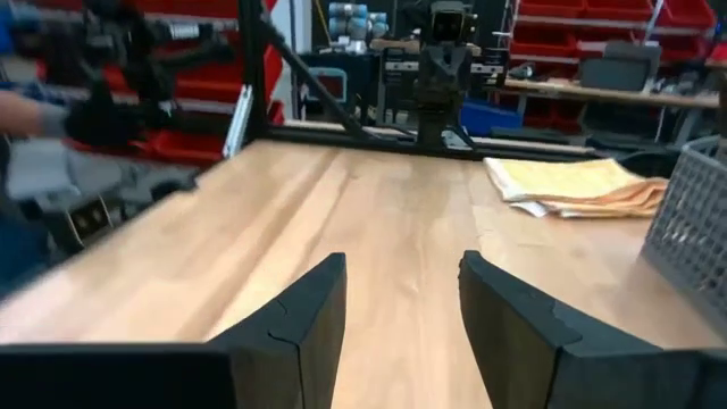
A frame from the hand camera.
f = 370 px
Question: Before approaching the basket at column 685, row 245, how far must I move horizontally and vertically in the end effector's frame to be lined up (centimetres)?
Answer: right: 31 centimetres and down: 11 centimetres

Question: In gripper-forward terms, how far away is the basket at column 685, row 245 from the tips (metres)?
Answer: about 0.23 metres

